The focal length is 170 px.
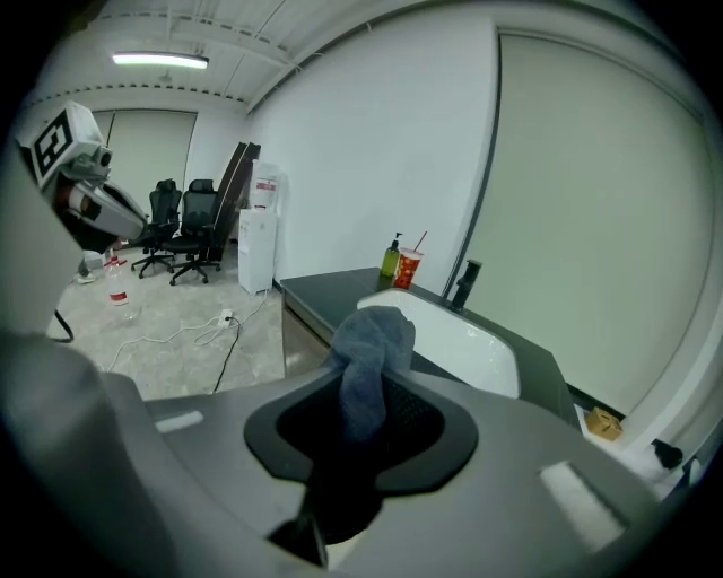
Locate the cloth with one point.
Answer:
(371, 351)

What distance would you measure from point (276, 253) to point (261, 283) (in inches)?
13.66

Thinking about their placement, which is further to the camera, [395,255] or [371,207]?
[371,207]

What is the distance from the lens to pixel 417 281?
0.763 meters

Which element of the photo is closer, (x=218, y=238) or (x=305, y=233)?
(x=305, y=233)

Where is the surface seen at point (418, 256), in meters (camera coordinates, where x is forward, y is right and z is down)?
(0.578, 0.183, -0.102)

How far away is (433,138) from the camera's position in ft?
1.921

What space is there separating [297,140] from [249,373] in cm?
182.3

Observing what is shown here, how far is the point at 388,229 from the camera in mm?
812

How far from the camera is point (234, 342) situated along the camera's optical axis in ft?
3.161

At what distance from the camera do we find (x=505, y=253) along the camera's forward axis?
669mm

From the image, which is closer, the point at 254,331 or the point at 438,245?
the point at 438,245

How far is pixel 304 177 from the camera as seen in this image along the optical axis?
116.0 cm

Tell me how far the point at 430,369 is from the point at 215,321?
1.495m

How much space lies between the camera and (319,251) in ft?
3.808

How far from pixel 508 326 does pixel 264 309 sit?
1.758m

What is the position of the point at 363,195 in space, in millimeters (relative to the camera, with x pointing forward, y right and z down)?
(863, -17, -491)

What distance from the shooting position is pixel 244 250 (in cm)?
139.7
